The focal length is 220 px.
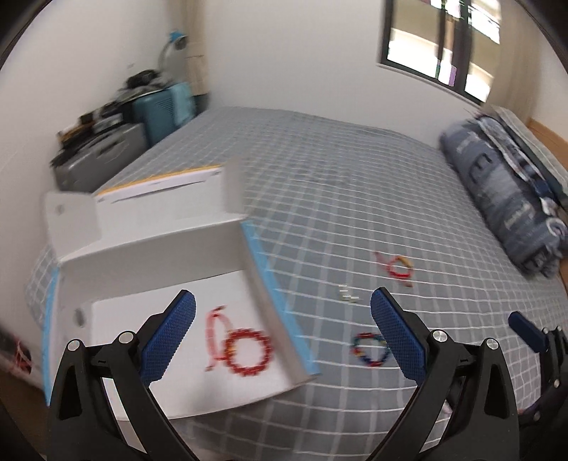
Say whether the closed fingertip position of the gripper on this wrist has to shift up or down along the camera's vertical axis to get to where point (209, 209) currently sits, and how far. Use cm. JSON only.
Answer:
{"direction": "up", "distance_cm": 9.3}

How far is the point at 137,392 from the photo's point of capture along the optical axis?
0.129 ft

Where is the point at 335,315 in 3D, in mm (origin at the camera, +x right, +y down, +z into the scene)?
(88, 137, 337)

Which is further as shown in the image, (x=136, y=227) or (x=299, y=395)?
(x=136, y=227)

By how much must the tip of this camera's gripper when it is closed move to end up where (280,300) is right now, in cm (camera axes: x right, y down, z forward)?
(-0.2, 3.9, 10.0)

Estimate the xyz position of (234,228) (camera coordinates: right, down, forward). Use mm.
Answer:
(-72, -7, 317)

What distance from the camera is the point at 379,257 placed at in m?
0.441

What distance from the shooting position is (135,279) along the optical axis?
11.88 inches

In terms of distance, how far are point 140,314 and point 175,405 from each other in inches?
6.57

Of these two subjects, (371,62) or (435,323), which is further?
(371,62)

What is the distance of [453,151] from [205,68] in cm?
145.5

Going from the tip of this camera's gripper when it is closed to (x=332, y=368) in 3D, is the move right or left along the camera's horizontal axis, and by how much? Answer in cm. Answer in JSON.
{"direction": "right", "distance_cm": 7.3}

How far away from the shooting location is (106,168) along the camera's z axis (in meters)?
0.642

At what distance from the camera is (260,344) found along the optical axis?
29.5 centimetres

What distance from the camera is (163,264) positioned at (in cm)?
30.8

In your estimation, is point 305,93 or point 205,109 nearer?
point 305,93

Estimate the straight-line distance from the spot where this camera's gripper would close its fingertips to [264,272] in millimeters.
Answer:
127

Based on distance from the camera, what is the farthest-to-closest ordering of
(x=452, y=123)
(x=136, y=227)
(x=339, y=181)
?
1. (x=452, y=123)
2. (x=339, y=181)
3. (x=136, y=227)

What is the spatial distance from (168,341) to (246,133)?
1.000 meters

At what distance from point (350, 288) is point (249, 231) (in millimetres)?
216

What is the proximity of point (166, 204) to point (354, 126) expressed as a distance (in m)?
1.007

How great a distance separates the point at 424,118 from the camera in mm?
915

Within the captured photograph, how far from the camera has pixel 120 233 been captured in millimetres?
426

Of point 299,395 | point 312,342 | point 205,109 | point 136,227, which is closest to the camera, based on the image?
point 299,395

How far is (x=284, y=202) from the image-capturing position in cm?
57.5

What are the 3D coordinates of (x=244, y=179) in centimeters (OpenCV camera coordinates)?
(-11.8, -16.4, 65.0)

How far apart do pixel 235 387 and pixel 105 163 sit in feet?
2.971
